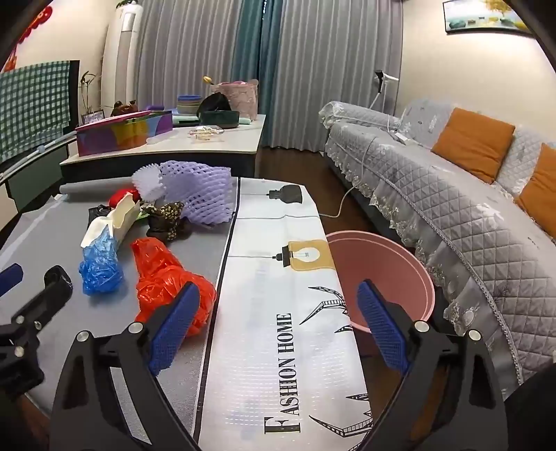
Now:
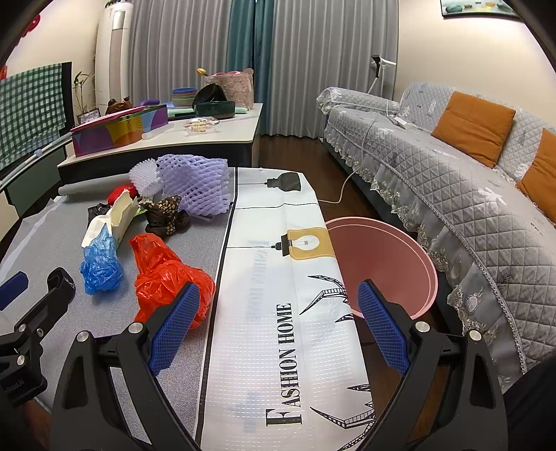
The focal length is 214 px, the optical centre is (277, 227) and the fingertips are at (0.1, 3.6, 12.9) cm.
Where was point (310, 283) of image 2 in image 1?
[310, 294]
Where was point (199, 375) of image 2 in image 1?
[197, 382]
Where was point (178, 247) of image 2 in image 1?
[179, 253]
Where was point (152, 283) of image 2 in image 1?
[154, 287]
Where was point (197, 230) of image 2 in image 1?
[198, 238]
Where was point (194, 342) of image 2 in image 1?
[193, 348]
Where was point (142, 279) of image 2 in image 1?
[144, 282]
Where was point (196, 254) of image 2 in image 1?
[197, 260]
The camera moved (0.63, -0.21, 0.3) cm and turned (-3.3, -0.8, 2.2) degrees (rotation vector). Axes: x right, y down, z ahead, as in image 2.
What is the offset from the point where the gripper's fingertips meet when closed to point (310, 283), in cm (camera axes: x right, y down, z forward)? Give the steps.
In image 1: (310, 294)
Lens distortion: small
Without the rotation = (310, 294) rotated by (3.3, 0.8, -2.2) degrees = (315, 279)
Parallax in x = 315 − 310 = 5 px, too small to triangulate
Depth by eye ≈ 23.0 cm
Right of the camera ≈ 3.6 cm
Down from the camera ≈ 6.2 cm
Offset = (right, down, depth) − fingertips = (3.6, 6.2, 23.0) − (0.1, 3.6, 12.9) = (3.5, 2.6, 10.1) cm
Is that point where the fingertips would close? no
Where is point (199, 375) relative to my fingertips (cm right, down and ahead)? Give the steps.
In image 1: (197, 382)
Lens distortion: large, but it mostly cancels out here
Without the rotation = (197, 382) rotated by (3.3, 0.8, -2.2) degrees = (209, 366)
Parallax in x = 209 − 199 = 10 px
Pixels from centre = 209 − 277 = -68 px
Depth = (focal length × move right − pixels from centre × move ahead) ÷ parallax = (214 × 0.63 − (-68) × 0.3) ÷ 10 = (134.82 − (-20.4)) ÷ 10 = 155.22 ÷ 10 = 15.5 cm
Right of the camera ≈ -7.4 cm
Down from the camera ≈ 13.9 cm
Offset = (right, down, depth) − fingertips = (-7.4, 13.9, 15.5) − (0.1, 3.6, 12.9) = (-7.5, 10.3, 2.6) cm
Is that point where the fingertips would close? no
